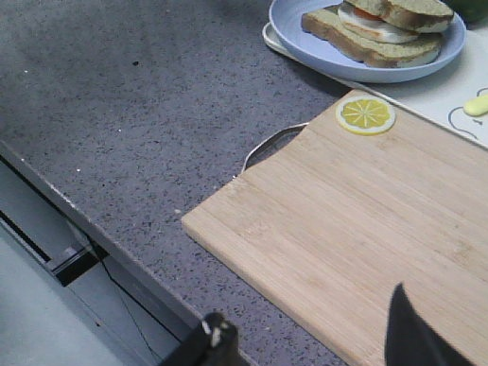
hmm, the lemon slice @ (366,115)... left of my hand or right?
right

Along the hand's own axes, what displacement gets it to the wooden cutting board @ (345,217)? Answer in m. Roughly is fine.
0.03 meters to the right; 0.06 meters down; 0.25 meters forward

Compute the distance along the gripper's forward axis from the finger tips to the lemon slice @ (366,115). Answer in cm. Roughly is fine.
36 centimeters

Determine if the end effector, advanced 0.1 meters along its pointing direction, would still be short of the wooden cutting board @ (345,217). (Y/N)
Y

